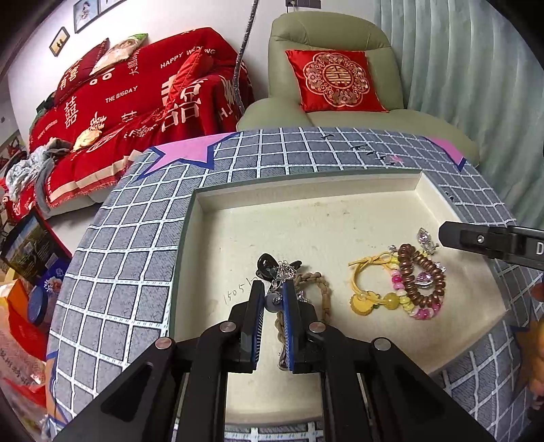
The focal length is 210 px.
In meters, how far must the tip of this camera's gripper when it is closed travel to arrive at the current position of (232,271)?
0.062

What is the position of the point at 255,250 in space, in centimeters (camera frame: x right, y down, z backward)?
(-1.8, 1.7, -19.4)

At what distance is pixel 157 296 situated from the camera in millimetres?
168

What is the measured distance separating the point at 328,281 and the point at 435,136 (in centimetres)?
83.1

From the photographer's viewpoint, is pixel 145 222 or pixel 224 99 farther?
pixel 224 99

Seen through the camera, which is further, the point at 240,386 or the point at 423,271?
the point at 423,271

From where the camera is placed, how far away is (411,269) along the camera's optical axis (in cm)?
14.8

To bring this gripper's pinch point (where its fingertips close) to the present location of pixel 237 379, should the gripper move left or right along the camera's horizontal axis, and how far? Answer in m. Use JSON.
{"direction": "left", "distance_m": 0.026}

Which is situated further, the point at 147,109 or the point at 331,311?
the point at 147,109

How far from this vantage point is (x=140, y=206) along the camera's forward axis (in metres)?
0.256

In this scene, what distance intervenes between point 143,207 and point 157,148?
0.207m

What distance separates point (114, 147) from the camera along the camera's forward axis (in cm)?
72.6

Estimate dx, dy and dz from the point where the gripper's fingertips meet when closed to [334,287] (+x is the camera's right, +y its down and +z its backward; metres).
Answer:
(0.049, 0.010, -0.034)

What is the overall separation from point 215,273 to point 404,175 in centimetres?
24.7

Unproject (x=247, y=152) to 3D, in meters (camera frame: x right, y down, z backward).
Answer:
(-0.044, -0.132, -0.324)

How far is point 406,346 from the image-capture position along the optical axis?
0.124 m

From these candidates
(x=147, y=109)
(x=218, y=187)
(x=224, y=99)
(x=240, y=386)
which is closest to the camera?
(x=240, y=386)

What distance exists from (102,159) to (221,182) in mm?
969

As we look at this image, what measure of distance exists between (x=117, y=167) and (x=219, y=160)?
2.683ft

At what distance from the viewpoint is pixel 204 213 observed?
8.81 inches

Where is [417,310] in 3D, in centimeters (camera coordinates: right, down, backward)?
(11.7, 6.4, -13.5)

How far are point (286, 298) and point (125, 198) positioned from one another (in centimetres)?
30.9

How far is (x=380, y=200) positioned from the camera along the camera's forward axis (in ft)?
0.756

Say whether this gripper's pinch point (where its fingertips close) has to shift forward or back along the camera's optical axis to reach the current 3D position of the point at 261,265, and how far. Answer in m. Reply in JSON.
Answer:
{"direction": "forward", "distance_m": 0.027}

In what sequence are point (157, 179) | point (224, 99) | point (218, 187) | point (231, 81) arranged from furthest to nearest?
point (231, 81) > point (224, 99) > point (157, 179) > point (218, 187)

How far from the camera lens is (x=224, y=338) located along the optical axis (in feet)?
0.230

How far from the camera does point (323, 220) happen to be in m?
0.213
